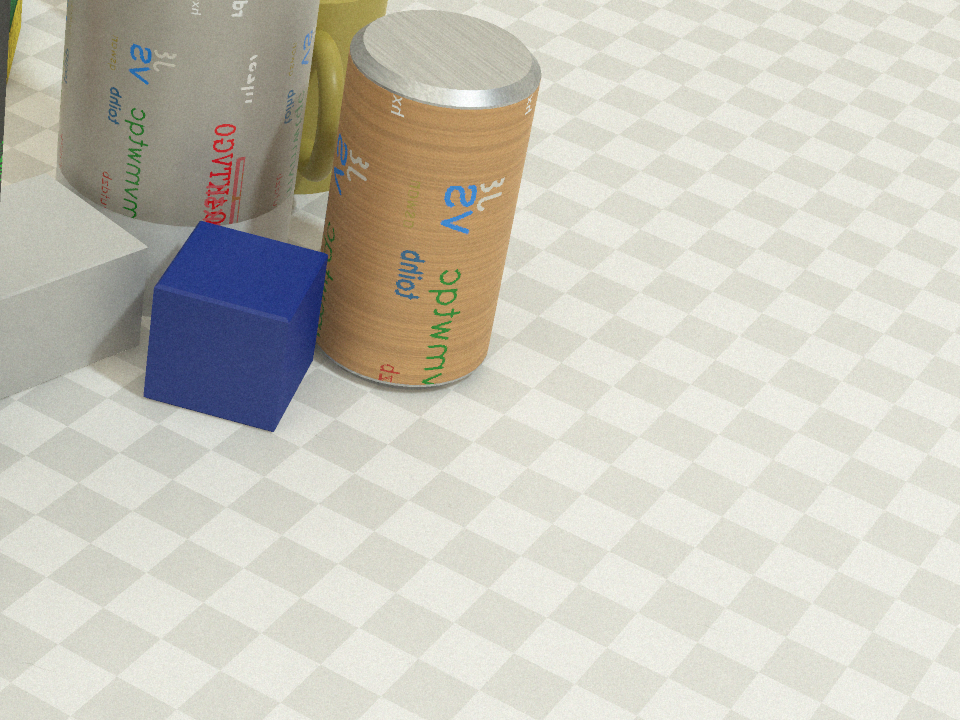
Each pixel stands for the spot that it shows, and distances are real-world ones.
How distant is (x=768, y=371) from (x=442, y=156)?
177 mm

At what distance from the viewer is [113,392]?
812mm

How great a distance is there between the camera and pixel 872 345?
0.917 meters

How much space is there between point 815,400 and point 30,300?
294 millimetres

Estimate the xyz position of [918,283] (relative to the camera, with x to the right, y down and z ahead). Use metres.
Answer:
(0.180, -0.031, 0.963)

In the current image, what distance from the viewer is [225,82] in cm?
80.3

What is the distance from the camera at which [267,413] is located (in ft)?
2.634

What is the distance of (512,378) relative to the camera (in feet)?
2.817

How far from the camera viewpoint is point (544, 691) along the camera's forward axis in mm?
721

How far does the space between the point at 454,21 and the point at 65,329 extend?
0.562ft

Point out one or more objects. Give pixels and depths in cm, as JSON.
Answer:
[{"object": "can", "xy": [423, 195], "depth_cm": 79.2}]

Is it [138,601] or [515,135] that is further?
[515,135]

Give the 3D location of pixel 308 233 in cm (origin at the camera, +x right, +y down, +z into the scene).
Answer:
(-6.7, -5.0, 91.9)

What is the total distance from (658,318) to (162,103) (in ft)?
0.716

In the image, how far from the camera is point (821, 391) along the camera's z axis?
88.4 centimetres

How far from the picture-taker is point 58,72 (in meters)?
0.994

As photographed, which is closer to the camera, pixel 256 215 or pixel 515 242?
pixel 256 215

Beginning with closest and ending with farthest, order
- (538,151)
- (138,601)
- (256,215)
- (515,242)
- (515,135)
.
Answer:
(138,601), (515,135), (256,215), (515,242), (538,151)
